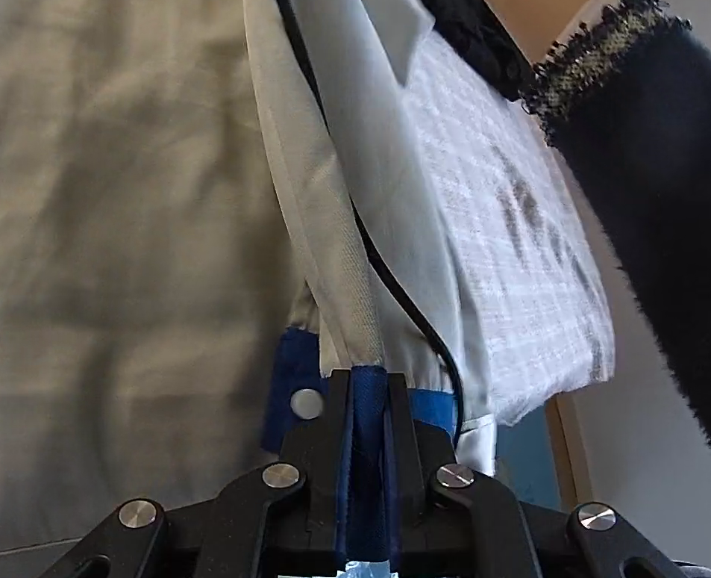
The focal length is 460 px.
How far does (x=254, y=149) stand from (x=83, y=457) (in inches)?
5.38

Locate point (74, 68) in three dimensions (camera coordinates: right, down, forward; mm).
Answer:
(-107, -82, 136)

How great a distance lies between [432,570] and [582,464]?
1325 mm

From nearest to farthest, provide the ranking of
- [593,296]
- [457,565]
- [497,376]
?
[457,565] < [497,376] < [593,296]

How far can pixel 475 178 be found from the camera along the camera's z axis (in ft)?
1.245

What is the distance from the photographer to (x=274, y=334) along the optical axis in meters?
0.169

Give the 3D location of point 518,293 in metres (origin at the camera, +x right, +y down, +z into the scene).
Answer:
(0.137, 0.005, 0.367)

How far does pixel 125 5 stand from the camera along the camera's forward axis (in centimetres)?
15.5

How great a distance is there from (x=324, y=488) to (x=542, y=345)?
0.338m

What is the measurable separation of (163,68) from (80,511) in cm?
16.6

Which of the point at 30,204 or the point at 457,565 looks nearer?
the point at 457,565

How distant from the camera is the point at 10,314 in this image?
10.4 centimetres

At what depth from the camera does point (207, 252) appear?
0.158 meters

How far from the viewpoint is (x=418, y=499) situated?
0.077 metres

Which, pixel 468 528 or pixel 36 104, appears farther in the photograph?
pixel 36 104

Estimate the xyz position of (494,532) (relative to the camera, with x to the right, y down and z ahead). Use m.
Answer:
(0.022, 0.039, 0.063)

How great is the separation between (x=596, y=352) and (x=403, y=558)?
0.511 m

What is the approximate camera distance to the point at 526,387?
318 millimetres

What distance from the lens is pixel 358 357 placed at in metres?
0.144

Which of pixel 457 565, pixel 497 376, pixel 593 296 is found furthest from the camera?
pixel 593 296

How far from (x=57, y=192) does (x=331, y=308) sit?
10.0 centimetres

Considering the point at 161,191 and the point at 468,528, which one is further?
the point at 161,191

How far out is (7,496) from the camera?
0.285ft
